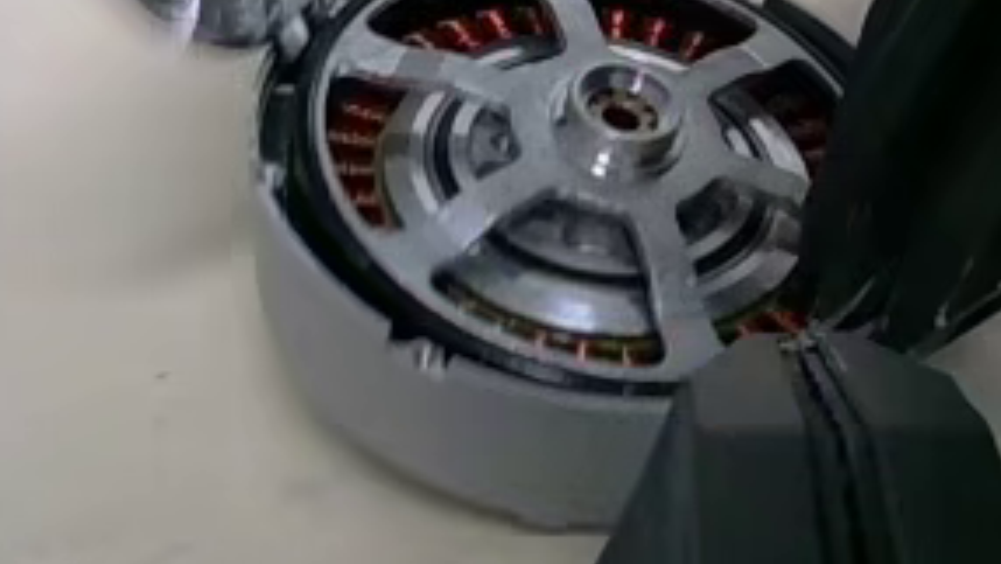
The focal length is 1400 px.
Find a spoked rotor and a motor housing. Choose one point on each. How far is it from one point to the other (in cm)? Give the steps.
Spoked rotor: pixel (579, 148), depth ≈ 17.1 cm
Motor housing: pixel (372, 376), depth ≈ 15.9 cm
Gap across the image ≈ 3.5 cm
Depth gap = 17.1 - 15.9 = 1.2 cm
Straight-line distance = √(gap across the image² + depth gap²) = √(3.5² + 1.2²) = 3.7 cm
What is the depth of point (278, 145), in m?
0.17
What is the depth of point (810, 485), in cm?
7.1
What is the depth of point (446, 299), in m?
0.16
